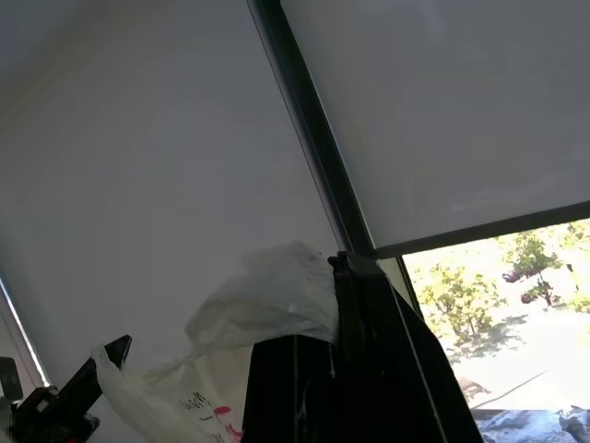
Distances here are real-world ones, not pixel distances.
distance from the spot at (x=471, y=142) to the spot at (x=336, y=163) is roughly 25.8 centimeters
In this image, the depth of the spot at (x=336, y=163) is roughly 77.0 centimeters.
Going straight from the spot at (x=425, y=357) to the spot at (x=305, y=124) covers 73.0 centimeters.
